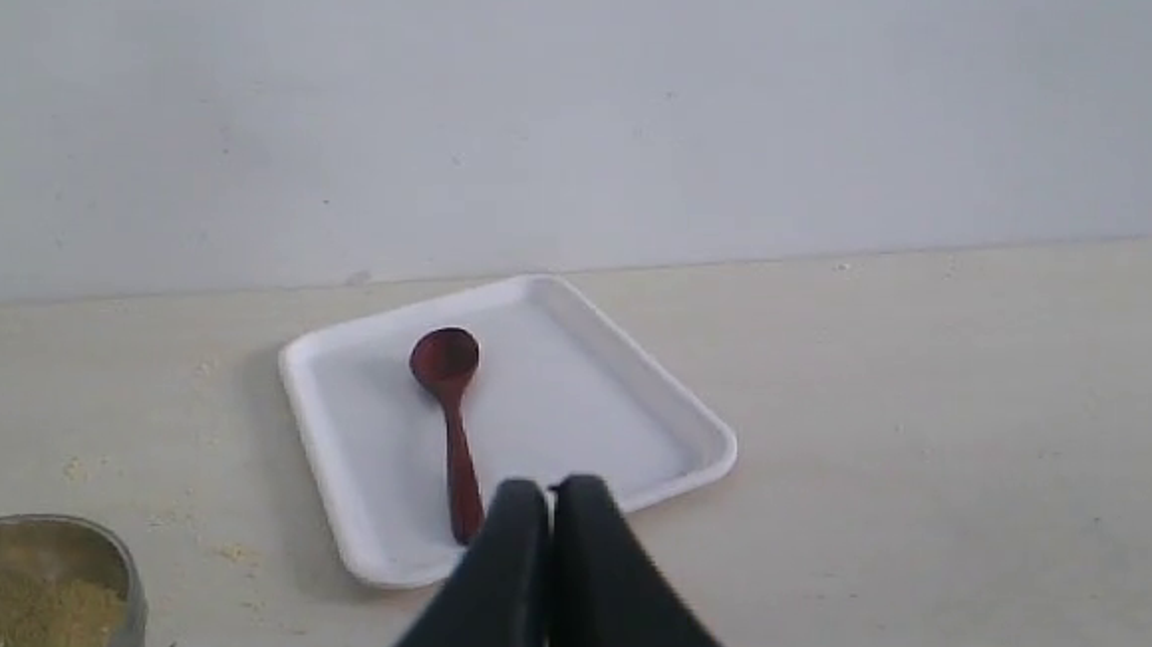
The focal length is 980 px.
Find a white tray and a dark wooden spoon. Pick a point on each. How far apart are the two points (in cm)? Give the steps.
White tray: pixel (567, 397), depth ≈ 55.3 cm
Dark wooden spoon: pixel (443, 358), depth ≈ 58.0 cm
Offset in the image plane ≈ 7.6 cm
Depth offset = 58.0 - 55.3 = 2.7 cm
Distance = √(offset in the image plane² + depth offset²) = √(7.6² + 2.7²) = 8.1 cm
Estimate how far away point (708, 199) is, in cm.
67.4
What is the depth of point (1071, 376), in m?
0.525
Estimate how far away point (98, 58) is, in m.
0.655
